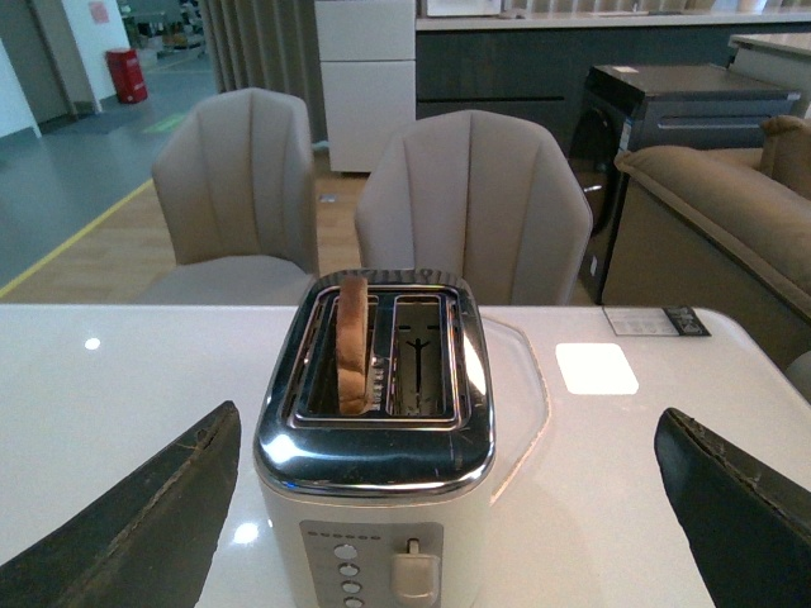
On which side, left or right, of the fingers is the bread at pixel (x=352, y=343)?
left
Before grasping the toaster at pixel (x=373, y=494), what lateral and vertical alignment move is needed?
2.6 centimetres to the left / 15.2 centimetres down
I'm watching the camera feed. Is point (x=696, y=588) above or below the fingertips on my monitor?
below
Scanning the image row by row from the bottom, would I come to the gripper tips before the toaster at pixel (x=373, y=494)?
no
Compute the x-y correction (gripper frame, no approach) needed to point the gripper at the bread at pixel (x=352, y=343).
4.3 centimetres to the left / 11.7 centimetres down
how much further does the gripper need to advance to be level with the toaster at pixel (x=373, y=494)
roughly 10.9 centimetres
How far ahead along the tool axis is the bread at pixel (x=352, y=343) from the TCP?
roughly 20.1 centimetres
